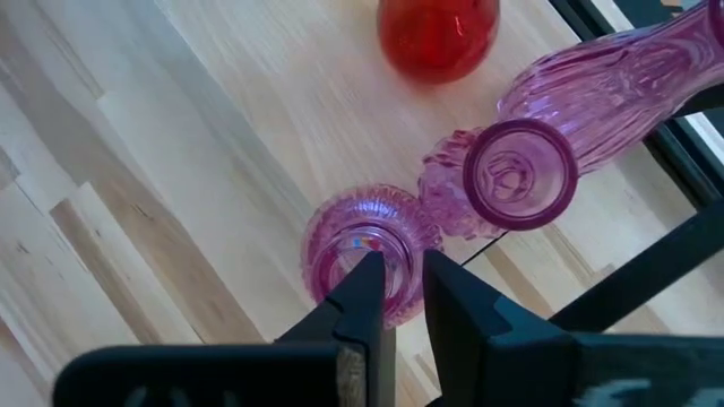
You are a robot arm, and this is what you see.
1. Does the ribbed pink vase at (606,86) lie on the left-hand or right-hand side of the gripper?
The answer is right.
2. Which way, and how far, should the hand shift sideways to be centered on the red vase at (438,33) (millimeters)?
About 23 mm right, I think.
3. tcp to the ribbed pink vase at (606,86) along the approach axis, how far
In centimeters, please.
The ribbed pink vase at (606,86) is 4.8 cm ahead.
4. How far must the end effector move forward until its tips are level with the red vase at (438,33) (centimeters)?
Around 10.6 cm forward.
